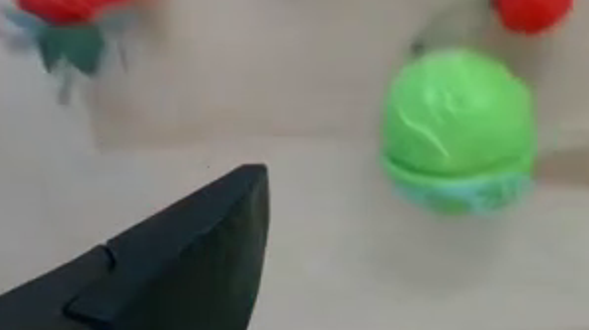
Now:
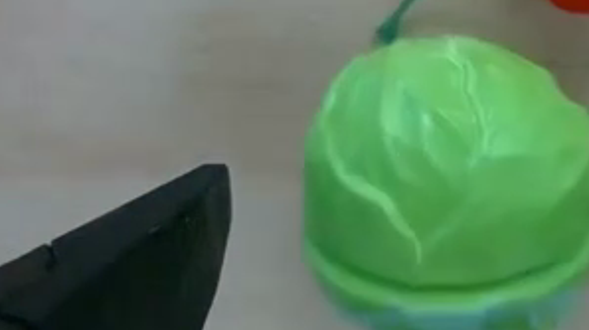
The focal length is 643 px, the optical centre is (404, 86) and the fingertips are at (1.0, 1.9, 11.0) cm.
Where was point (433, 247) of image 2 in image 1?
[452, 153]
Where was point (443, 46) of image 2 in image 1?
[450, 55]
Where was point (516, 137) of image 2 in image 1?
[489, 100]
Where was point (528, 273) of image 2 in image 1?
[498, 165]
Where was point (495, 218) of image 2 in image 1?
[481, 138]
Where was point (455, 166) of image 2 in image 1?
[461, 115]
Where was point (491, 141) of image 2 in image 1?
[477, 102]
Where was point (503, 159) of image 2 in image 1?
[483, 110]
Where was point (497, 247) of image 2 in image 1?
[482, 150]
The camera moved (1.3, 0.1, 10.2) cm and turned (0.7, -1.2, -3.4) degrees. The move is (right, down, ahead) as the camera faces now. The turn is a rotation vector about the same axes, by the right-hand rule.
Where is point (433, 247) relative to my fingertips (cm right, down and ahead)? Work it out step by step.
Same point in image 1: (452, 153)
Lens distortion: small
With the camera's turn undone = (452, 153) rotated by (-0.7, 1.2, 3.4) degrees = (461, 164)
Parallax in y = 164 - 247 = -83 px
Pixels from centre = 164 - 86 = 78 px
Depth = (focal length * move down - pixels from centre * move ahead) / parallax = (643 * 0.1 - 78 * 10.2) / (-83) = (64.3 - 795.6) / (-83) = -731.3 / (-83) = 8.8 cm
Right of the camera = (x - centre x) * depth / focal length = (433 - 404) * 8.8 / 643 = 0.4 cm
Down from the camera = (y - centre y) * depth / focal length = (247 - 86) * 8.8 / 643 = 2.2 cm
Offset = (right, down, depth) - fingertips = (0.4, 2.2, 8.8) - (1.0, 1.9, 11.0) = (-0.6, 0.3, -2.2) cm
If I closed now, would that point be between the fingertips? yes
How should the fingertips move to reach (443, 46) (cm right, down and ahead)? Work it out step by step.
Same point in image 1: (450, 55)
Lens distortion: small, but there's too little parallax to triangulate reliably
Depth by eye: about 9.9 cm
Right of the camera = (x - centre x) * depth / focal length = (443 - 404) * 9.9 / 643 = 0.6 cm
Down from the camera = (y - centre y) * depth / focal length = (46 - 86) * 9.9 / 643 = -0.6 cm
Offset = (right, down, depth) - fingertips = (0.6, -0.6, 9.9) - (1.0, 1.9, 11.0) = (-0.4, -2.5, -1.1) cm
If I closed now, would that point be between the fingertips? no
